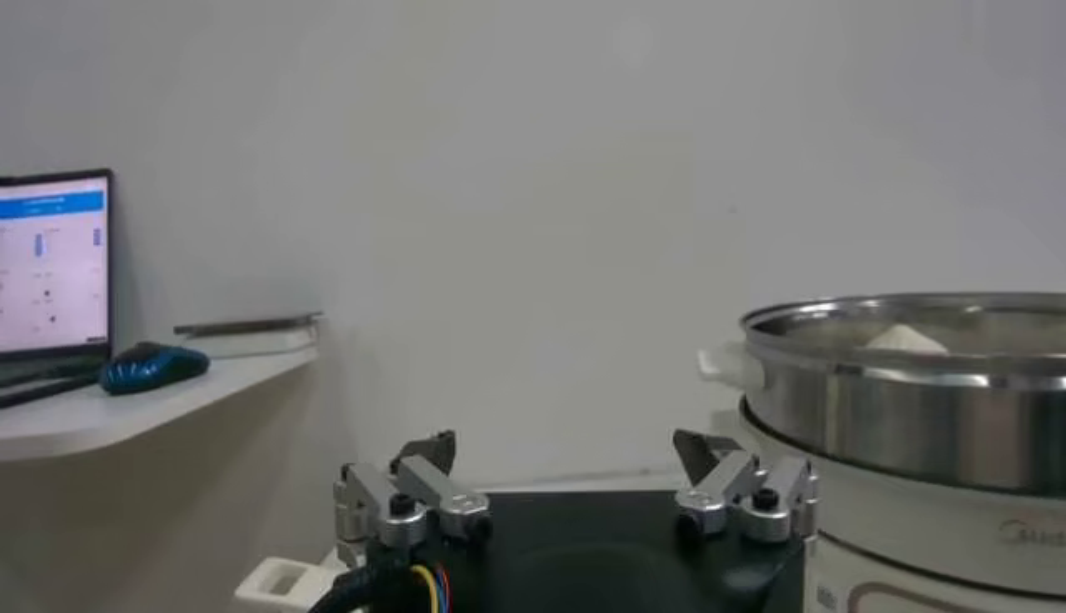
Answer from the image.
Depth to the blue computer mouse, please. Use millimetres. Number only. 482
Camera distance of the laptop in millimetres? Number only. 688
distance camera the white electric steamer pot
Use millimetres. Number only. 297
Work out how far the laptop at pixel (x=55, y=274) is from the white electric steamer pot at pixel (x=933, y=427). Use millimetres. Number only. 917
